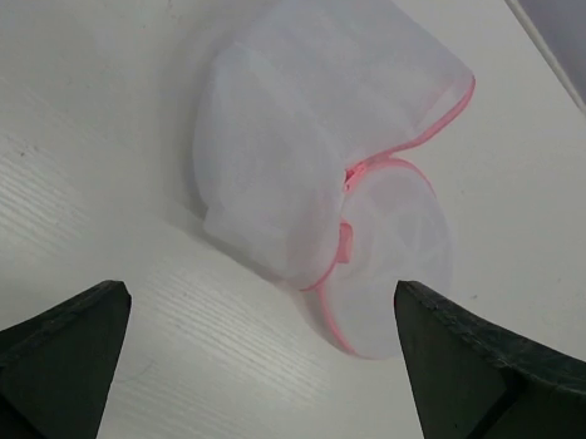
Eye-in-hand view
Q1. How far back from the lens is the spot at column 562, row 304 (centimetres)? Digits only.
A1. 54.7

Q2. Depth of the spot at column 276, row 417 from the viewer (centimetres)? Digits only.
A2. 34.5

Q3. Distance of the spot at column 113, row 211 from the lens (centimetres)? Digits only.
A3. 29.2

